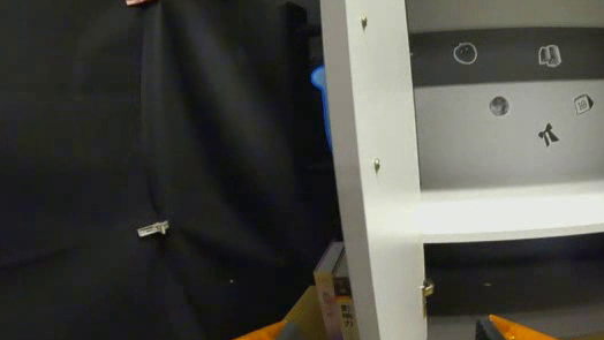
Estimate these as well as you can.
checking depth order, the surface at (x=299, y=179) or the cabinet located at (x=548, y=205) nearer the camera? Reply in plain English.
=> The cabinet located at (x=548, y=205) is closer.
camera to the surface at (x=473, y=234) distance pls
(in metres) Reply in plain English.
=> About 0.433 m from the camera.
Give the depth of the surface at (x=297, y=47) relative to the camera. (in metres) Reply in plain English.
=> Roughly 0.966 m.
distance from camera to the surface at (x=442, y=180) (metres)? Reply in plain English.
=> 0.701 m from the camera.
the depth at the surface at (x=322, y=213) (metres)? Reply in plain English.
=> 1.060 m.
